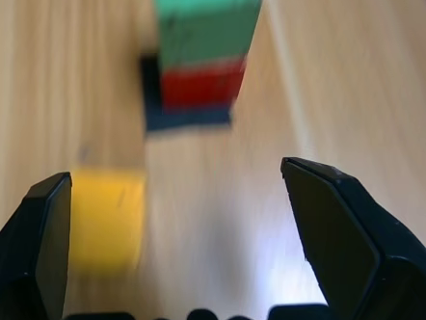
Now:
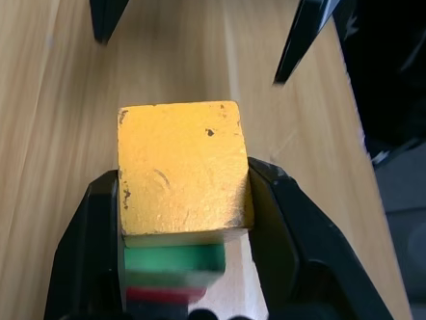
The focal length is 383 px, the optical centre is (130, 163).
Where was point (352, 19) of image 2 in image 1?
out of view
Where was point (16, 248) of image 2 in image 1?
[71, 92]
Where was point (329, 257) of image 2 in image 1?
on the gripper
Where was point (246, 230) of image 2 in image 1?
on the gripper
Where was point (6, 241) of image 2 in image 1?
[60, 88]
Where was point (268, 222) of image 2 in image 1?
on the gripper
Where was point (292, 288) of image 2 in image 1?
on the gripper
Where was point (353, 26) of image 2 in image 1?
out of view
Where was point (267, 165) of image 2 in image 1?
on the gripper
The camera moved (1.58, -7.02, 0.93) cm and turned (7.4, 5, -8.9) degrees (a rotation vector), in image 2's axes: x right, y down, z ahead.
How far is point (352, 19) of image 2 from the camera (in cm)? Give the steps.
Same point in image 1: out of view, so can't triangulate
Estimated depth ~ 73.7 cm
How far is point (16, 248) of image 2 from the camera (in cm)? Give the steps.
Same point in image 1: (71, 92)
Lens distortion: small
With the camera's turn undone = (71, 92) rotated by (-7.4, -5, 8.9) degrees = (46, 131)
Parallax in y = 131 - 248 = -117 px
Pixels from centre = 131 - 163 = -32 px
Depth = (focal length * move down - pixels from centre * move ahead) / parallax = (383 * (-7.02) - (-32) * 0.93) / (-117) = (-2688.66 - (-29.76)) / (-117) = -2658.9 / (-117) = 22.7 cm
